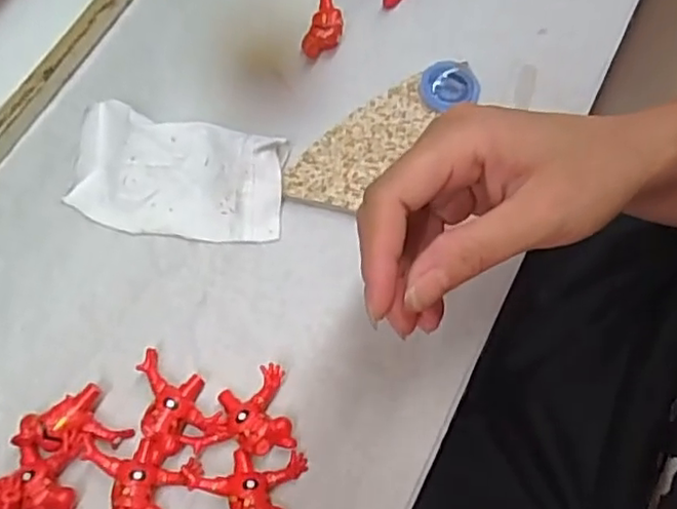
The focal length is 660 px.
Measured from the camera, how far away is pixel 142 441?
0.28m

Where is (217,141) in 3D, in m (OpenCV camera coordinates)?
(-0.059, -0.055, 0.322)

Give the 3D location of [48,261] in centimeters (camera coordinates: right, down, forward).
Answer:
(-13.8, 0.3, 31.5)

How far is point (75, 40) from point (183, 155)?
9.0cm

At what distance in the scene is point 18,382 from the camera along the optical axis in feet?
0.97

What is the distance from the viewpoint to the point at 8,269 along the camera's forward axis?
1.026 feet

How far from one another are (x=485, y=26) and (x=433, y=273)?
0.19 metres

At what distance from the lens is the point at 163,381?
11.32 inches

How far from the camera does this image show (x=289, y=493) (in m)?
0.28

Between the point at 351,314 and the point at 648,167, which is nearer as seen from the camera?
the point at 648,167

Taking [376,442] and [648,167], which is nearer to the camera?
[648,167]

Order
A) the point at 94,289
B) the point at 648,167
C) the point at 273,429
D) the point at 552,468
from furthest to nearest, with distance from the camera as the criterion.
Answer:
1. the point at 552,468
2. the point at 94,289
3. the point at 273,429
4. the point at 648,167

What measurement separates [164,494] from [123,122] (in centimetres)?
17.6

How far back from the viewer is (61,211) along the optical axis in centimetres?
32.4

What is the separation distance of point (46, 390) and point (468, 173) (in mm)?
207

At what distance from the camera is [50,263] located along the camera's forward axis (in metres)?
0.32

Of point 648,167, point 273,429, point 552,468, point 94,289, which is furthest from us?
point 552,468

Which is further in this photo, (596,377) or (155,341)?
(596,377)

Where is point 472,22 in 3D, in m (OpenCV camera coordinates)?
(0.072, -0.125, 0.358)

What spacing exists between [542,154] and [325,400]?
0.14m

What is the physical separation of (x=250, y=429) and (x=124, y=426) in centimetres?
5.8

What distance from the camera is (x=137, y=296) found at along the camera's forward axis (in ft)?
1.01

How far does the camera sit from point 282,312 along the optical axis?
30.5 centimetres
